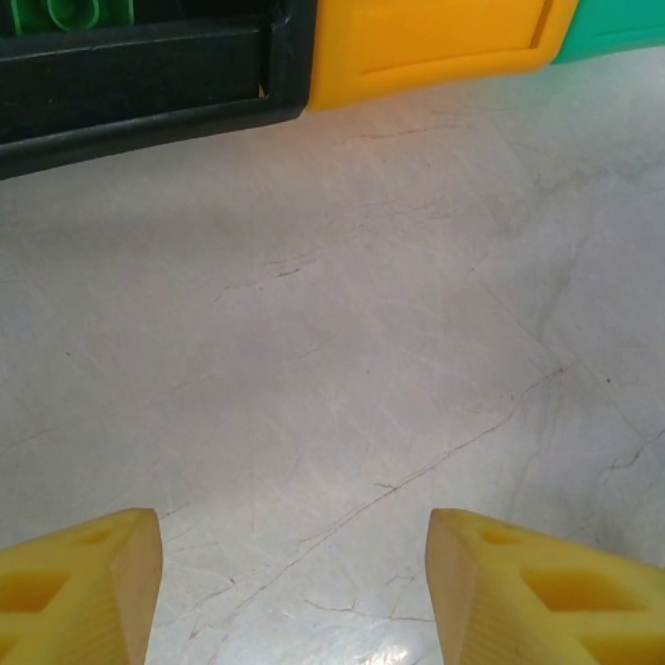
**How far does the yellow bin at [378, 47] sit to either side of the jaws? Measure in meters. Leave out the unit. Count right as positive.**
+0.026

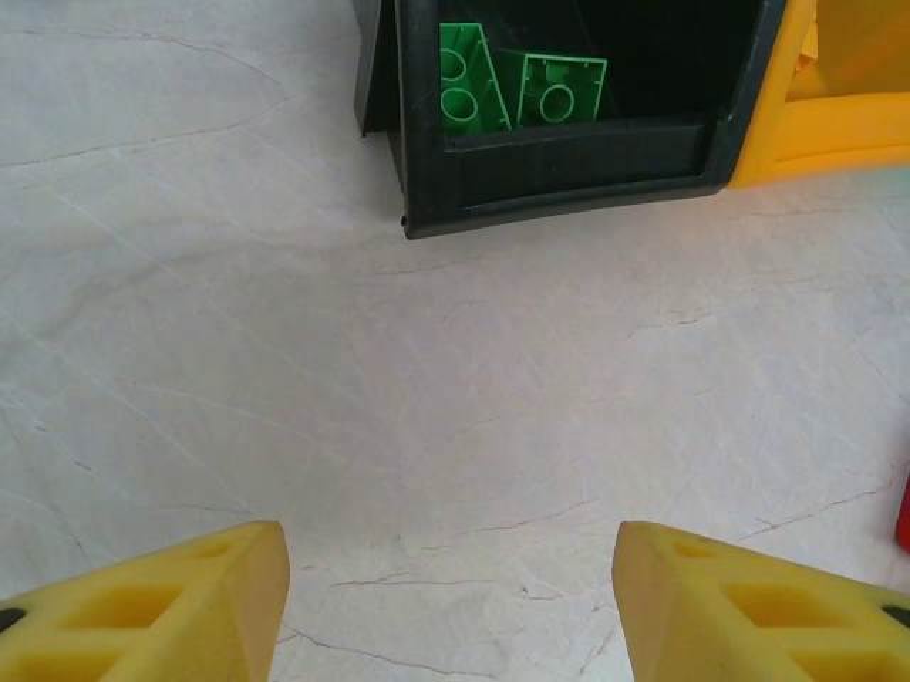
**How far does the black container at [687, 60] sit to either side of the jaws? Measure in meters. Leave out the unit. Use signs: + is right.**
+0.083

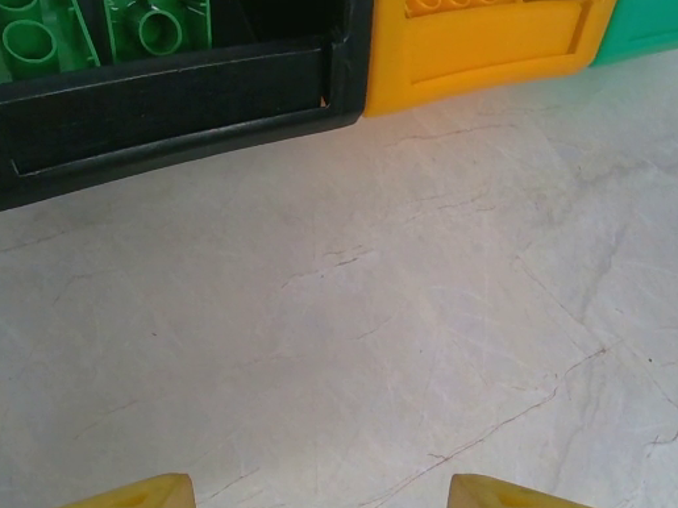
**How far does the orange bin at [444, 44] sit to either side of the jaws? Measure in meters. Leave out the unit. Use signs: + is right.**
+0.042

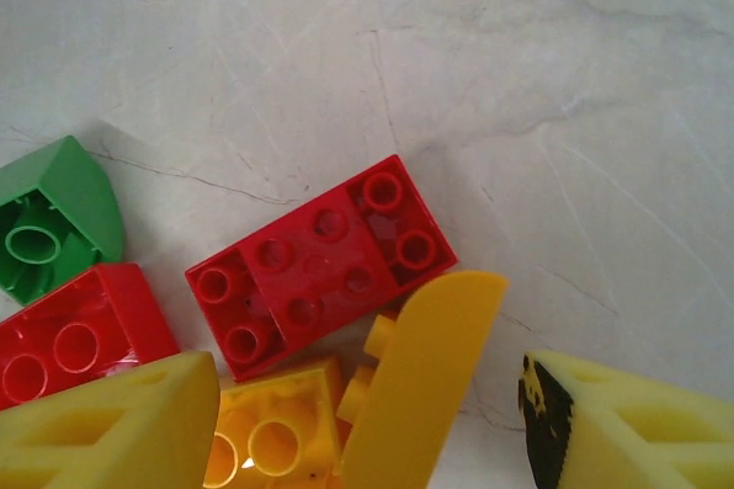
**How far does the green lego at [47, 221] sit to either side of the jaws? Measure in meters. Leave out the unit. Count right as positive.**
-0.087

